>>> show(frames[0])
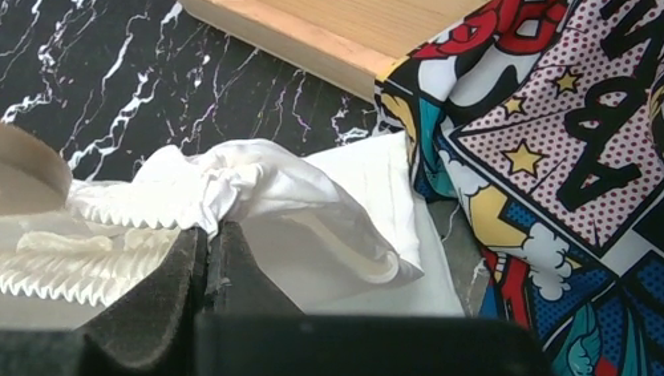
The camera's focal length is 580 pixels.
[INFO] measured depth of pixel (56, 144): 19.3 inches
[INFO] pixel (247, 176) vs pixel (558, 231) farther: pixel (558, 231)
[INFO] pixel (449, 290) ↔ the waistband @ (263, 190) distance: 9.2 inches
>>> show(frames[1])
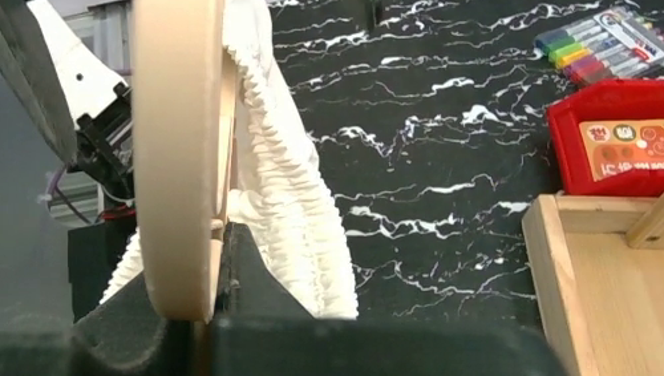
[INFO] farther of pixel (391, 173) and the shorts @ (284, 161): pixel (391, 173)
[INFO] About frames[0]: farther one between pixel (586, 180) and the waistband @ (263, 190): pixel (586, 180)
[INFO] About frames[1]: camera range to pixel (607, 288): 23.4 inches
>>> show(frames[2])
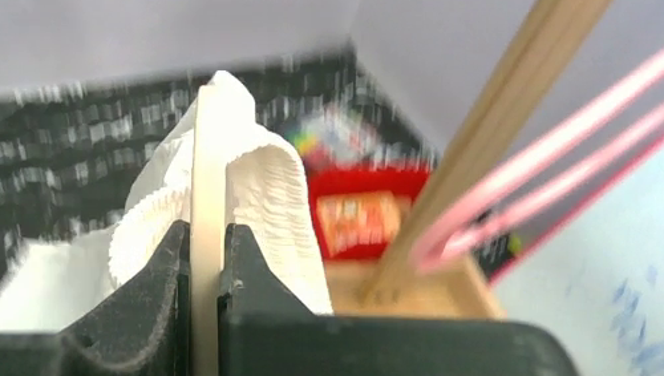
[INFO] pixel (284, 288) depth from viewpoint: 3.9 inches
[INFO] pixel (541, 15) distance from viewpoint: 16.3 inches
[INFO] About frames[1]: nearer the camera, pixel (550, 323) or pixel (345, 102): pixel (550, 323)
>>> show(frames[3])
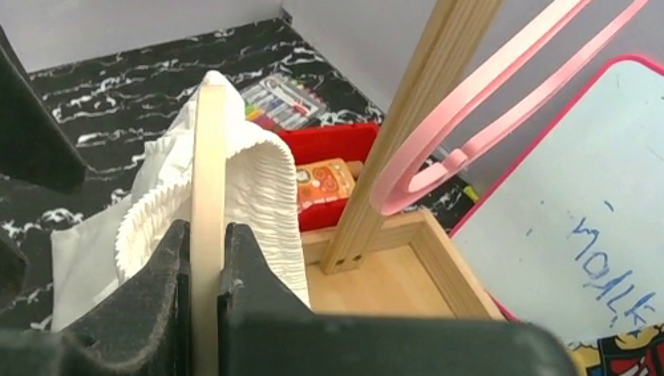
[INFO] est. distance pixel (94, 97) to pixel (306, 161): 11.7 inches
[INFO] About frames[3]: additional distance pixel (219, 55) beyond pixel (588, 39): 7.1 inches
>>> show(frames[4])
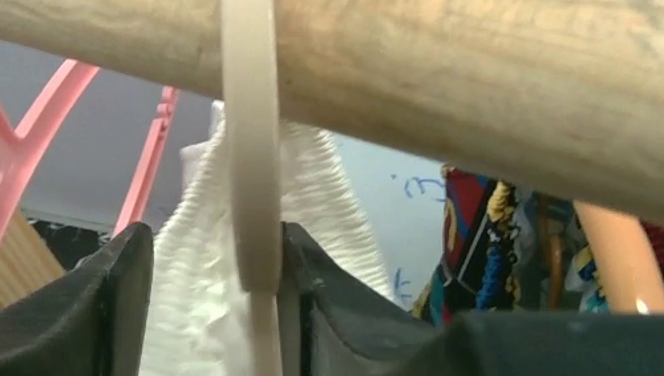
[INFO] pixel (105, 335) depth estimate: 3.6 inches
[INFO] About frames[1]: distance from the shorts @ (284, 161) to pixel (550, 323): 17.8 inches
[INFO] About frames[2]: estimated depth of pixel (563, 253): 27.9 inches
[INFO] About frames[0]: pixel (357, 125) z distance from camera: 16.5 inches
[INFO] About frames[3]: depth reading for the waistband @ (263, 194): 7.3 inches
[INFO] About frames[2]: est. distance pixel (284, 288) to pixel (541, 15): 14.7 inches
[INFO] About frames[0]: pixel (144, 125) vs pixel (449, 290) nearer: pixel (449, 290)
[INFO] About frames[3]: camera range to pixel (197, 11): 35.2 inches
